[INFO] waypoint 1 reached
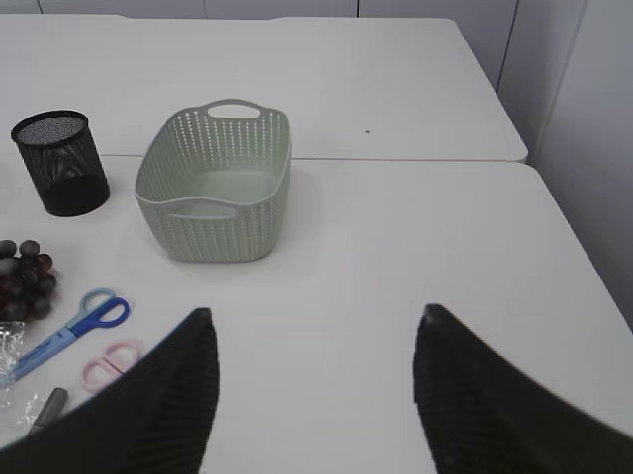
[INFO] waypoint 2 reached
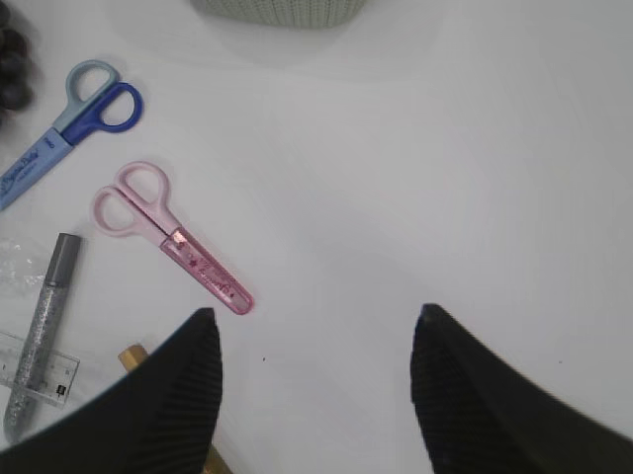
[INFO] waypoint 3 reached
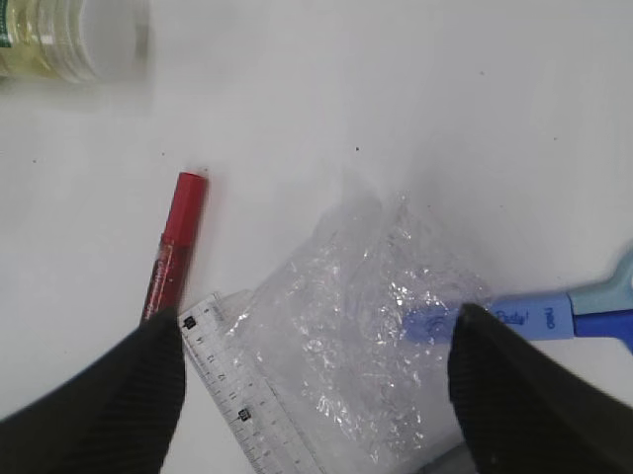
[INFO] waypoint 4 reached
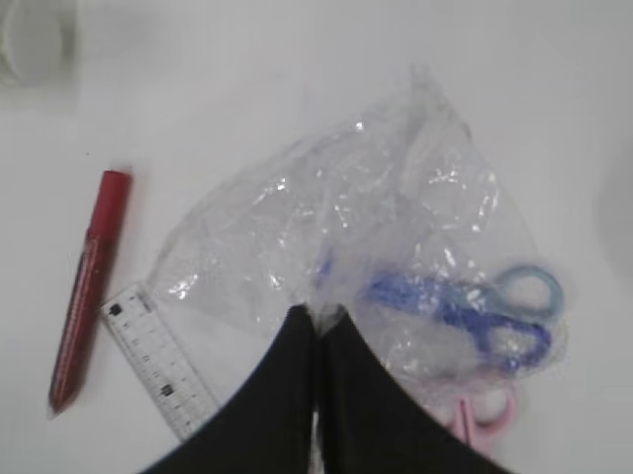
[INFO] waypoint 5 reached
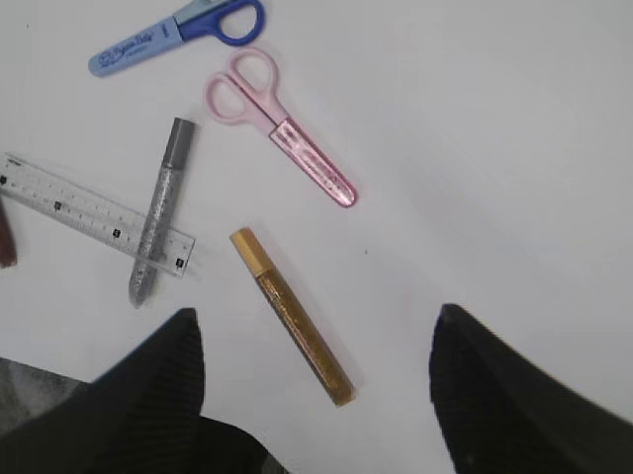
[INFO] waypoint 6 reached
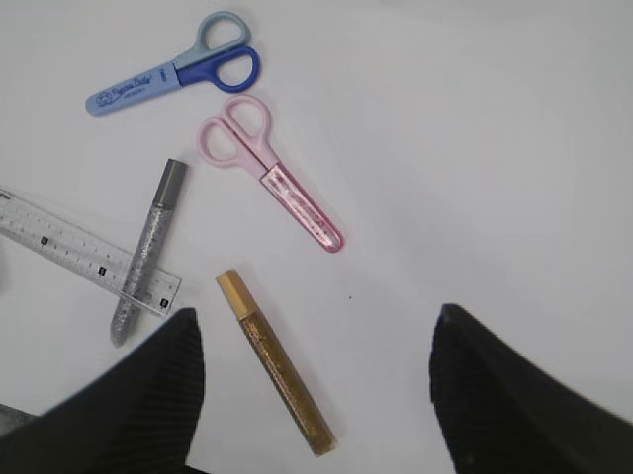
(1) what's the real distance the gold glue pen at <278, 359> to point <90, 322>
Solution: Around 13.6 centimetres.
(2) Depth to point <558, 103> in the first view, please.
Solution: Around 75.9 centimetres.
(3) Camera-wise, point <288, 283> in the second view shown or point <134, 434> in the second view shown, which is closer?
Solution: Point <134, 434> in the second view shown.
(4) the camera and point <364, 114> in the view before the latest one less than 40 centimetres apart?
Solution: Yes.
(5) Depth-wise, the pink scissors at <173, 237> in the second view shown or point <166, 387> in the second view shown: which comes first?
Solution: Point <166, 387> in the second view shown.
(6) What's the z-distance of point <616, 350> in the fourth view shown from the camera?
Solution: Around 23.6 centimetres.
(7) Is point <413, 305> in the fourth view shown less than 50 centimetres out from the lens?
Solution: Yes.
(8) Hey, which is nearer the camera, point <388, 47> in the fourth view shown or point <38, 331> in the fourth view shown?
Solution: Point <388, 47> in the fourth view shown.
